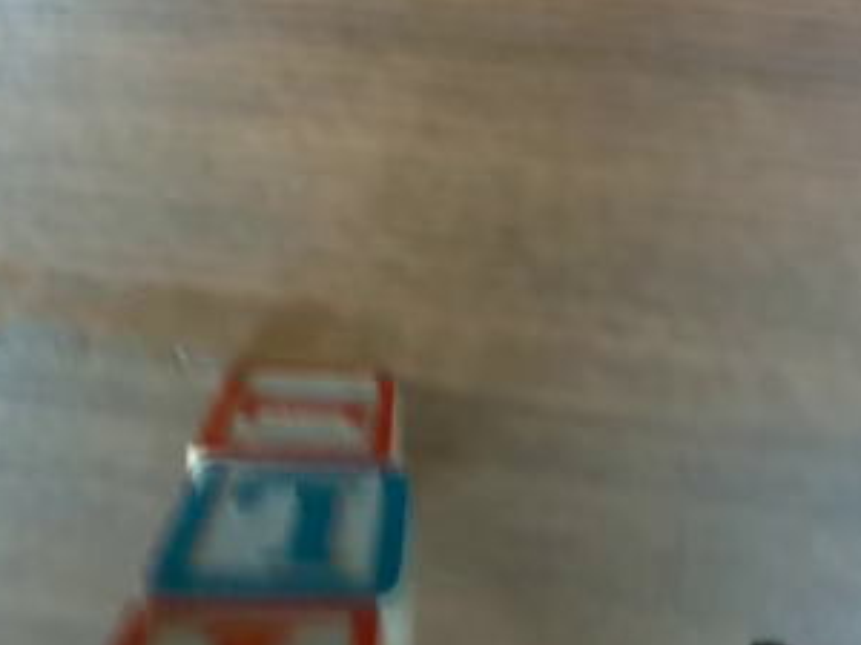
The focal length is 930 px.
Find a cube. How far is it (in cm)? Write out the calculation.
Pixel: (288, 414)
Endpoints: (208, 413), (400, 416)
Size in pixels = √((400 - 208)² + (416 - 413)²) = 192 px
Actual size ≈ 3.0 cm
Distance = focal length × actual size / size in pixels = 930 × 3.0 / 192 = 14.5 cm
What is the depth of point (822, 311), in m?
0.145
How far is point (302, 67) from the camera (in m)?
0.140
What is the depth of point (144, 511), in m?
0.178
